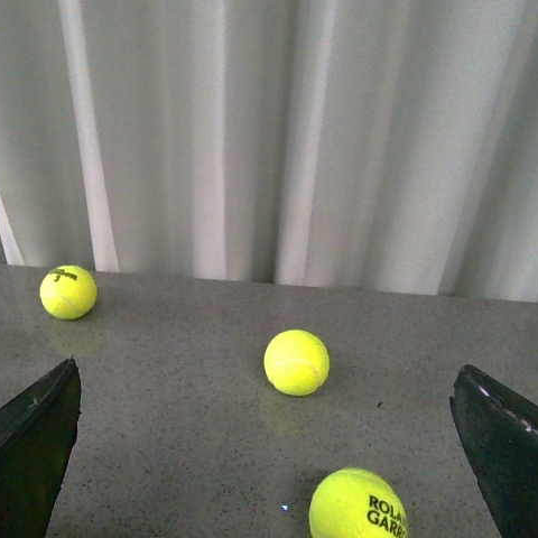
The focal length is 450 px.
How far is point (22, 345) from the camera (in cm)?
53.5
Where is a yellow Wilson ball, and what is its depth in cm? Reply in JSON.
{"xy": [354, 504], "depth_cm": 29.7}
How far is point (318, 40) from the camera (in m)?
0.505
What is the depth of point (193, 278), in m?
0.682
